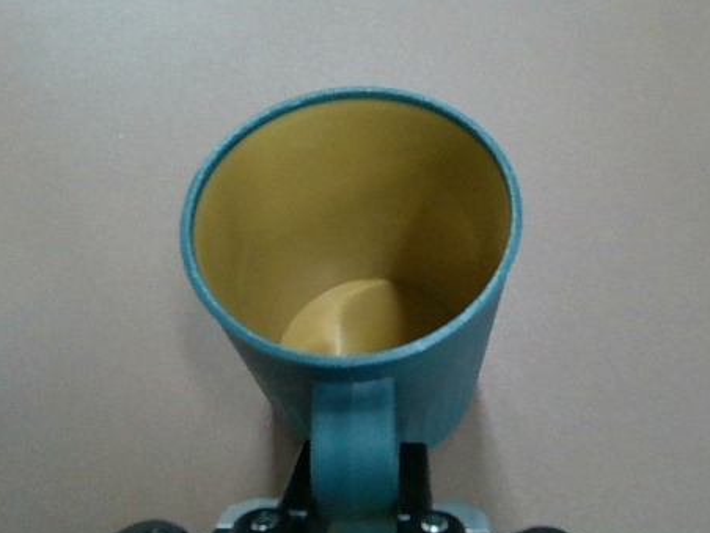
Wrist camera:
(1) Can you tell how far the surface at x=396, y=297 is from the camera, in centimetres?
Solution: 23.0cm
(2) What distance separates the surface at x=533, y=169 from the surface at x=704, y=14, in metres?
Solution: 0.150m
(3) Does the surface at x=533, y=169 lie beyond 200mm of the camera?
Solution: Yes
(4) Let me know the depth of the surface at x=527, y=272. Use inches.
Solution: 9.6in
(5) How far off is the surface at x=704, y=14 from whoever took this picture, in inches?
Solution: 12.4in
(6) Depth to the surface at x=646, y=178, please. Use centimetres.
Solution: 26.2cm
